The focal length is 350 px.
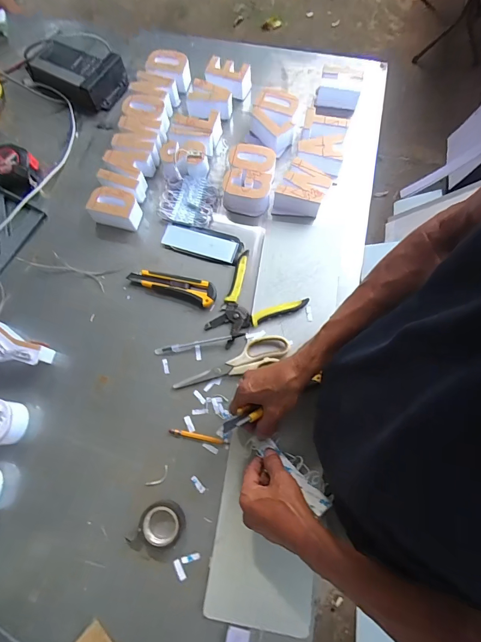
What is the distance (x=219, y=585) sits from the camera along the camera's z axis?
465mm

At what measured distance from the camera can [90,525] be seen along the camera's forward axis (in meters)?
0.498

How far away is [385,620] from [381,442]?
16.7cm

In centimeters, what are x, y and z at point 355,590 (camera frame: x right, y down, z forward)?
(11.2, 26.2, 33.9)

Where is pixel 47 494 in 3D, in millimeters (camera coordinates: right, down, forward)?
(-288, 259, 519)

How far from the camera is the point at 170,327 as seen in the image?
1.939 ft

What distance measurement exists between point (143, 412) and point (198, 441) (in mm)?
100

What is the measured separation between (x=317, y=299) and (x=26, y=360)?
1.543ft

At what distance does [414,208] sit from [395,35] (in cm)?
119.9

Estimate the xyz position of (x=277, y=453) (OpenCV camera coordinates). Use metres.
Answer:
(0.052, 0.185, 0.486)

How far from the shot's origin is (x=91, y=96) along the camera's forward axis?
2.311 ft

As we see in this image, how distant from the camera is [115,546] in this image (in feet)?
1.587

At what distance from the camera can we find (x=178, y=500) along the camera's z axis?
1.655 ft

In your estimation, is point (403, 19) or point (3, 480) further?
point (403, 19)

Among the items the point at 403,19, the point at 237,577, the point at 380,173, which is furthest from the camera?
the point at 403,19

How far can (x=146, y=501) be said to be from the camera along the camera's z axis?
50.3 centimetres

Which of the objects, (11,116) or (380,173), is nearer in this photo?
(11,116)

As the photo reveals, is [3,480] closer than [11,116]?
Yes

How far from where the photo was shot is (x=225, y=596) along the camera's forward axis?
462 mm

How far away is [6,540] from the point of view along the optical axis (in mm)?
506

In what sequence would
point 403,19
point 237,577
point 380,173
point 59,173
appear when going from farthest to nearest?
point 403,19 > point 380,173 > point 59,173 > point 237,577

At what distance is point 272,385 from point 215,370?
13.5cm
